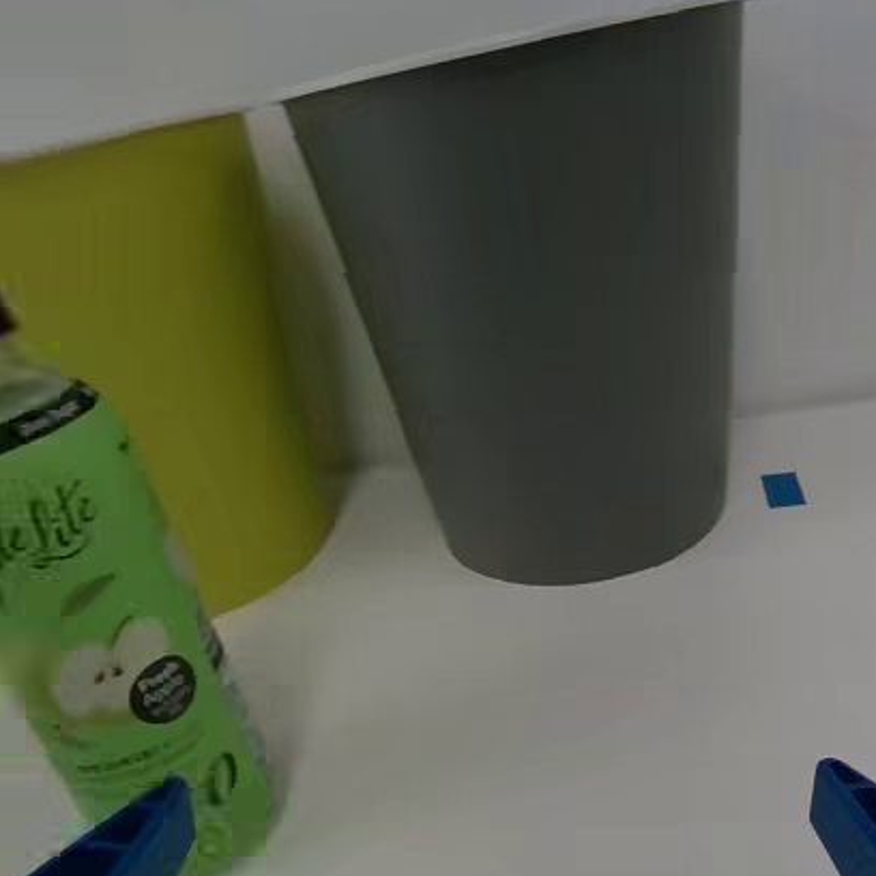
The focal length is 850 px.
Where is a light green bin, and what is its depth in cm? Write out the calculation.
Position in the image: (149, 353)
Opposite edges: (101, 141), (237, 605)
Size in the image = √((237 - 101)² + (605 - 141)²) = 484 px
Physical size ≈ 22.7 cm
Depth = focal length × physical size / size in the image = 850 × 22.7 / 484 = 39.9 cm
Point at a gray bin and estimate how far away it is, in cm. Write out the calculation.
Position in the image: (544, 290)
Opposite edges: (509, 44), (627, 574)
Size in the image = √((627 - 509)² + (574 - 44)²) = 543 px
Physical size ≈ 23.0 cm
Depth = focal length × physical size / size in the image = 850 × 23.0 / 543 = 36.0 cm
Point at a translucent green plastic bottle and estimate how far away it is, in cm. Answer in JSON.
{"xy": [132, 645], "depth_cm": 24.4}
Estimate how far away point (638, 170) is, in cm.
31.4
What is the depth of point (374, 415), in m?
0.558
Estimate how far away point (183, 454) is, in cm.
39.9
